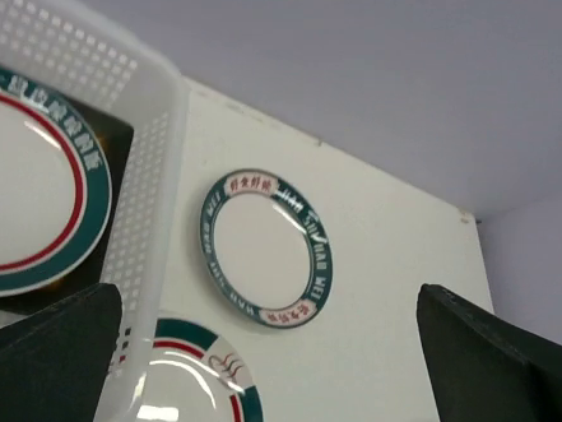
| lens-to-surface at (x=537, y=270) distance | 0.93 m |
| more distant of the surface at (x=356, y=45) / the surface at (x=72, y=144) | the surface at (x=356, y=45) |
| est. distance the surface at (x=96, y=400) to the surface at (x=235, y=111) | 0.56 m |
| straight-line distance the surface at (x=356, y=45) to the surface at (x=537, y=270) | 0.61 m |
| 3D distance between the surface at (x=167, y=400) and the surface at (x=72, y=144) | 0.24 m |
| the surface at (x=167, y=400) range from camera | 0.45 m |
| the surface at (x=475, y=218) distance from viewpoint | 1.02 m |
